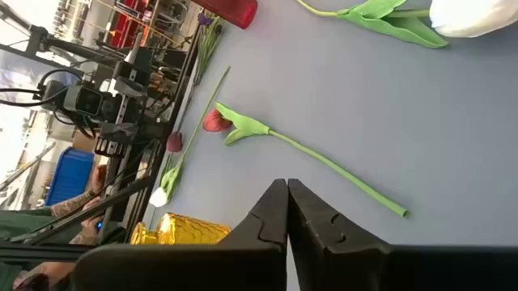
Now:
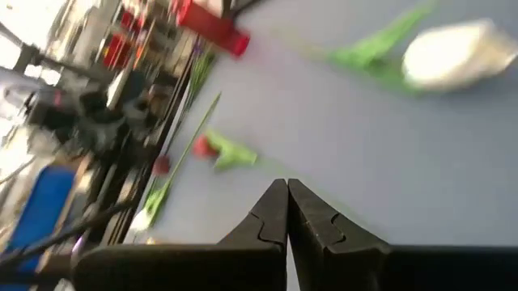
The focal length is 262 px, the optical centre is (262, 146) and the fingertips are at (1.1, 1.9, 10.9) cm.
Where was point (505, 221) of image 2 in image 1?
out of view
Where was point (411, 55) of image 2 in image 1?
[435, 6]
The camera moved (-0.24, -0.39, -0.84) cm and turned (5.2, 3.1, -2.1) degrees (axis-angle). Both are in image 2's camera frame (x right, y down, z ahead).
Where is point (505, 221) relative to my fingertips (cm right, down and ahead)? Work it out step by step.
Match in image 1: out of view, so can't triangulate
Estimated depth ~ 11.5 cm
Right of the camera = (x - centre x) * depth / focal length = (505 - 262) * 11.5 / 262 = 10.7 cm
Down from the camera = (y - centre y) * depth / focal length = (221 - 146) * 11.5 / 262 = 3.3 cm
Offset = (right, down, depth) - fingertips = (10.7, 3.3, 11.5) - (1.1, 1.9, 10.9) = (9.6, 1.4, 0.6) cm
Between the fingers? no
